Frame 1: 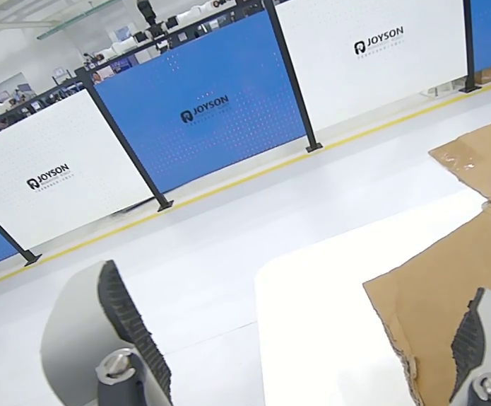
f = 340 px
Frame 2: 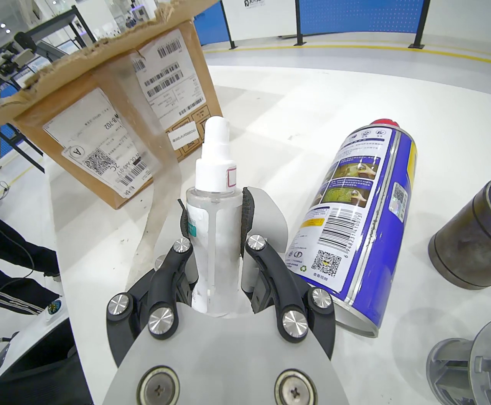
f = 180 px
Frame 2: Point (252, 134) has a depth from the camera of 0.3 metres.
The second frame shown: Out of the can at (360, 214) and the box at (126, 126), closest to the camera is the can.
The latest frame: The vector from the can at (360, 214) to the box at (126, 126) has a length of 0.3 metres.
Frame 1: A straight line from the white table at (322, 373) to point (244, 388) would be 1.0 metres long.
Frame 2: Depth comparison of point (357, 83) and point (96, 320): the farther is point (357, 83).
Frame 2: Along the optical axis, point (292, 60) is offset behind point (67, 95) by 1.9 metres.
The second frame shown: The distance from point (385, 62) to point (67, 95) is 2.4 metres.
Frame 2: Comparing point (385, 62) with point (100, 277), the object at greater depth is point (385, 62).
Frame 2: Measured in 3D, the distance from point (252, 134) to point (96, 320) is 0.3 metres.
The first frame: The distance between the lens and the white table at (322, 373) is 0.3 metres.
